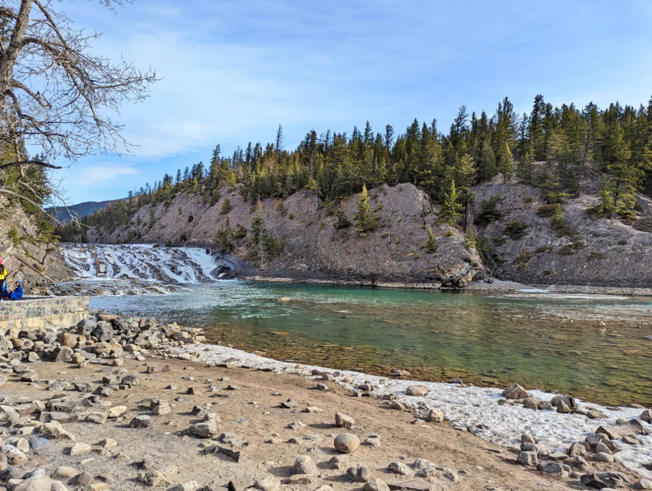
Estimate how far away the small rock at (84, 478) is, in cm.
369.5
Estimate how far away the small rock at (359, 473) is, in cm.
424.2
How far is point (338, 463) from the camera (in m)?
4.621
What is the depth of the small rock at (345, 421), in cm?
624.6
